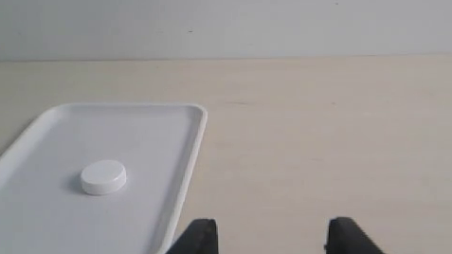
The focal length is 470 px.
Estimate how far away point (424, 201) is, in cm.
41.3
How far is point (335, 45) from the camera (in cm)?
67.8
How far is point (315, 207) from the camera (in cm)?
40.9
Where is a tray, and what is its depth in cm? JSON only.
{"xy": [171, 199], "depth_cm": 41.7}
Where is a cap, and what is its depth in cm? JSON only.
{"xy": [104, 176], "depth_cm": 43.3}
